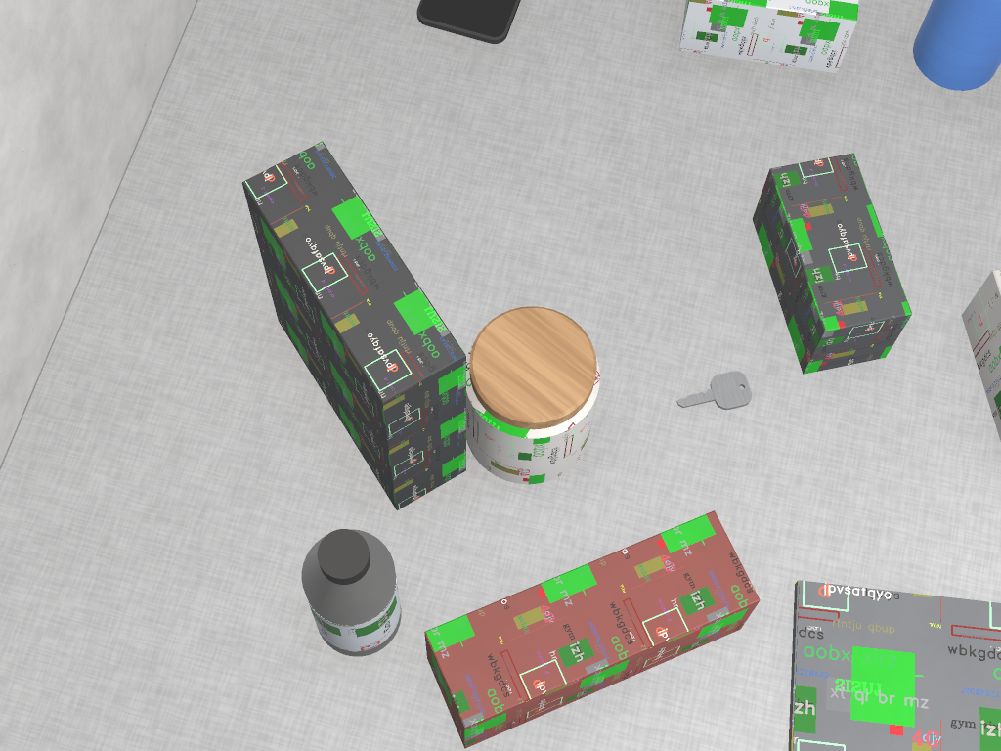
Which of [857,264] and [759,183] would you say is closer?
[857,264]

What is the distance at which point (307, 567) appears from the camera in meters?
0.928

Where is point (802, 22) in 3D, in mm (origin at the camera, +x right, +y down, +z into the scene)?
(224, -262, 1148)

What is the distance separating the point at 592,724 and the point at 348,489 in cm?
22.8

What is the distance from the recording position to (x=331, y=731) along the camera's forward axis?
993mm

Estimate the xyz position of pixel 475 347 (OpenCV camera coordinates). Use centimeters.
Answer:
(-1.6, -1.8, 97.7)

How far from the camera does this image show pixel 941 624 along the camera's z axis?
3.341ft

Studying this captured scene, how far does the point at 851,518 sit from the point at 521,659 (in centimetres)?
26.7

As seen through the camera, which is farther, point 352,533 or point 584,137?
point 584,137

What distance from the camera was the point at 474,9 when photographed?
3.959 feet

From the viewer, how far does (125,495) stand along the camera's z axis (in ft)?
3.456

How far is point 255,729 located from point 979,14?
0.709 metres

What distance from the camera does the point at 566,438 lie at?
99.2 cm

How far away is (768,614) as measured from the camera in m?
1.030

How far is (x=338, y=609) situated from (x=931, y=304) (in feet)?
1.623

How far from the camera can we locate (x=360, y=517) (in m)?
1.050

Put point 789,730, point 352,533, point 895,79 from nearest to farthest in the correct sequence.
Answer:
point 352,533 → point 789,730 → point 895,79
